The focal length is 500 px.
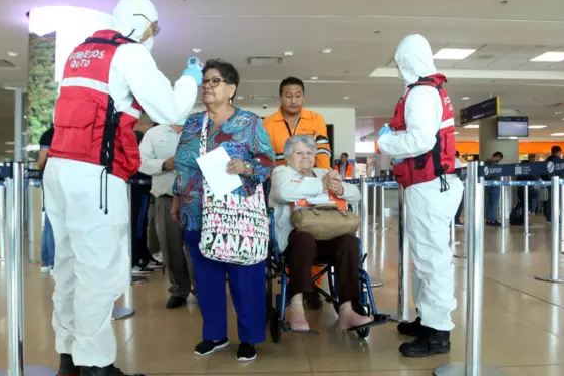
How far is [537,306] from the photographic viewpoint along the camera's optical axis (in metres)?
3.42

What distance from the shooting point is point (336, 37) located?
7.93m

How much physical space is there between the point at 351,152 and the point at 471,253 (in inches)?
536

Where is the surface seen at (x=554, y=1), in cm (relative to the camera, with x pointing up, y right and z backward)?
(237, 347, -644)

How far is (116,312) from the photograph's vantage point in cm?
317

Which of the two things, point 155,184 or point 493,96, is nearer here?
point 155,184

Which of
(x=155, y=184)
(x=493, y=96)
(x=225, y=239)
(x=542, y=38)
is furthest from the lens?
(x=493, y=96)

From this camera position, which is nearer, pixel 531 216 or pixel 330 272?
pixel 330 272

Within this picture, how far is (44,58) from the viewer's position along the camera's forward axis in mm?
6377

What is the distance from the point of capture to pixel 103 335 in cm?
189

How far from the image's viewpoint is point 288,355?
7.97ft

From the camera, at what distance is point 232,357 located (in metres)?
2.38

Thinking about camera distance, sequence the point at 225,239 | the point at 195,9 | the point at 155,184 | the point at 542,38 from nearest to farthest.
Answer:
the point at 225,239 < the point at 155,184 < the point at 195,9 < the point at 542,38

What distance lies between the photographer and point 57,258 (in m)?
1.98

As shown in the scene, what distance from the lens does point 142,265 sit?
490 cm

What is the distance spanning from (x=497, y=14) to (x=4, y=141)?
43.6 ft

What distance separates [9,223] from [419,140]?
1848 mm

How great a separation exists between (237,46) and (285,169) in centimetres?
606

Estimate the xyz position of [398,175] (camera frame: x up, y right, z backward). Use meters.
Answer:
(0.06, 0.60, -2.56)

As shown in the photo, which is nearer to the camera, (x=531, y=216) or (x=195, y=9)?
(x=195, y=9)

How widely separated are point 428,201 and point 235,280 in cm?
100

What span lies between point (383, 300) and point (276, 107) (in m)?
11.9

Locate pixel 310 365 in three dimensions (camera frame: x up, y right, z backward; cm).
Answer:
(-82, 13, -228)
